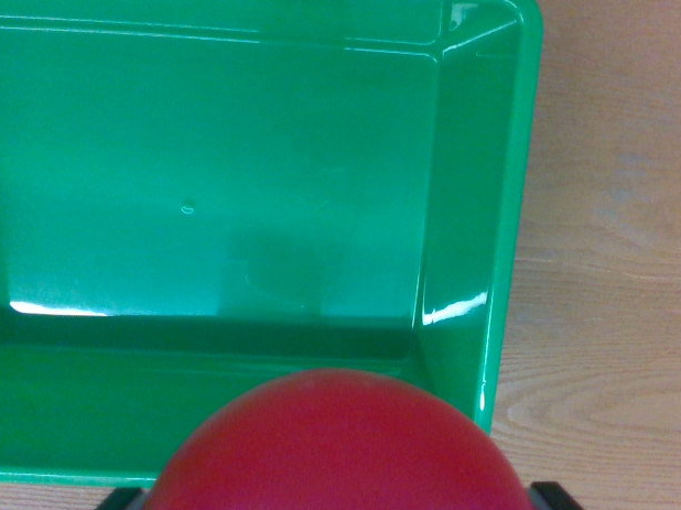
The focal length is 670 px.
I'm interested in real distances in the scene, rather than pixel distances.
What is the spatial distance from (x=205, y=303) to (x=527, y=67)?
0.285 meters

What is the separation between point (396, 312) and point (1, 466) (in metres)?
0.280

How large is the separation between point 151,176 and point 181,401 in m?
0.159

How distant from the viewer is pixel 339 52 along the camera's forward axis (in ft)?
1.494

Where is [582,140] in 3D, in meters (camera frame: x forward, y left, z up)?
(0.481, -0.171, 0.081)

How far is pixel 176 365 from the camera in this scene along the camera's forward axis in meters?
0.508

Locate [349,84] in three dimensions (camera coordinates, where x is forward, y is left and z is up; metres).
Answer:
(0.461, -0.006, 0.117)

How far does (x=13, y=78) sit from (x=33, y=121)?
30mm

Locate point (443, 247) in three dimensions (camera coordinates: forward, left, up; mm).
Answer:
(457, -70, 5)

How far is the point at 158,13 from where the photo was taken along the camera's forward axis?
1.455 ft

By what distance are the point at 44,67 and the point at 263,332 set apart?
0.237 meters

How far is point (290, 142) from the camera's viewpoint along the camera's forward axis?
1.548 feet

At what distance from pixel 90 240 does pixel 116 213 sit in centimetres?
2.8

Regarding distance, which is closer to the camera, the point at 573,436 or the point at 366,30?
the point at 366,30

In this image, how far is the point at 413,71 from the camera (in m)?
0.460

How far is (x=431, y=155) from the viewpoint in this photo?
0.475 meters

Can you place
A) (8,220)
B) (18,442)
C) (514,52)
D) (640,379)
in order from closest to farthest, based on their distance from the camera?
(514,52) < (18,442) < (8,220) < (640,379)

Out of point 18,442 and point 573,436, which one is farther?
point 573,436

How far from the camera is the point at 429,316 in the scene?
1.610 ft

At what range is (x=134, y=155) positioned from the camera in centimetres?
47.2

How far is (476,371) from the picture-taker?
15.62 inches

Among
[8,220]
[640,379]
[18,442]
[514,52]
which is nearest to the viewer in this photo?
[514,52]

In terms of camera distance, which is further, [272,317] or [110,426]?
[272,317]
